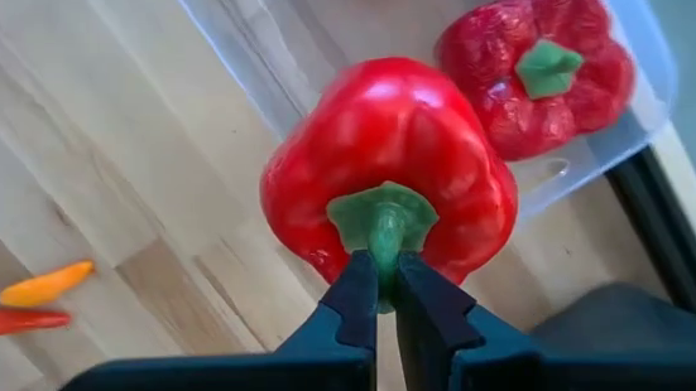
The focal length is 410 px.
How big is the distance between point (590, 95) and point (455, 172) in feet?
0.273

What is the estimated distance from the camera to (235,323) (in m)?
0.259

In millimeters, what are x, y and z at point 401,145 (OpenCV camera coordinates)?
(15, -14, 113)

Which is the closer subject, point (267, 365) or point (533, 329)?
point (267, 365)

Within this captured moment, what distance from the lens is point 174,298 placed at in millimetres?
256

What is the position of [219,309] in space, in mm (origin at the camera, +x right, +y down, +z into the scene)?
(-81, 72, 257)

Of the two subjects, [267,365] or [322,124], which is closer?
[267,365]

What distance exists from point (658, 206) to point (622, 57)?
123 millimetres

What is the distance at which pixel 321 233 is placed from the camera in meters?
0.125

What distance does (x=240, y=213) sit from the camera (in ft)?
0.799

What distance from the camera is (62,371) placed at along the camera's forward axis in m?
0.268

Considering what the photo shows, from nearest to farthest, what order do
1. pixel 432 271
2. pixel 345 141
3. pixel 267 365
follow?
1. pixel 267 365
2. pixel 432 271
3. pixel 345 141

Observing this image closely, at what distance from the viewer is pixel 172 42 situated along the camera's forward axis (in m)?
0.223

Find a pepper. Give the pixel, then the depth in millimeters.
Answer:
(388,168), 115 millimeters

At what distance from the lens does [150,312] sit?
258 mm

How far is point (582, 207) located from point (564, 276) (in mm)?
45

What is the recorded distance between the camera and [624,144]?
0.715ft

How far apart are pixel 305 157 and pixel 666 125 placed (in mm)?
218
